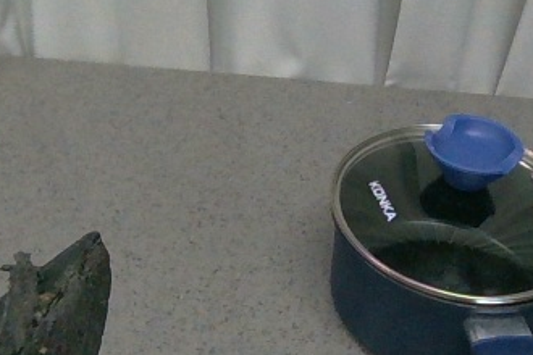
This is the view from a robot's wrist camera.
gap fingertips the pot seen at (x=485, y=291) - 27.6 centimetres
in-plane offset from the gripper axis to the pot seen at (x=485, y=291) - right by 8.4 centimetres / down by 18.4 centimetres
